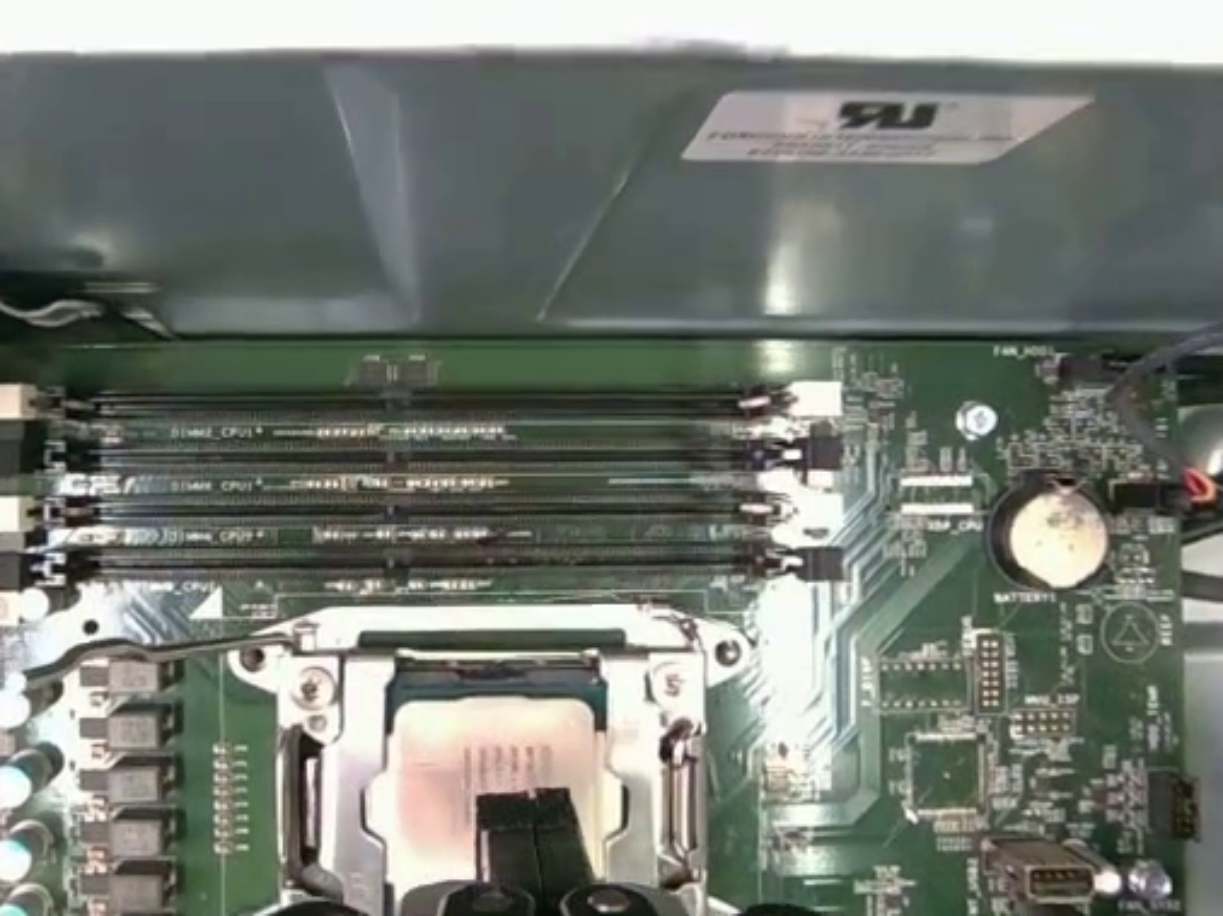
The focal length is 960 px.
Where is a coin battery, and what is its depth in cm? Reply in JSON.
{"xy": [1050, 525], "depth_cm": 19.0}
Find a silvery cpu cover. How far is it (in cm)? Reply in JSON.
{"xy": [327, 762], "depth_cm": 18.3}
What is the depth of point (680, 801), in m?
0.186
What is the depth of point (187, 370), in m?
0.189
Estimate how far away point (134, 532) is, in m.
0.187
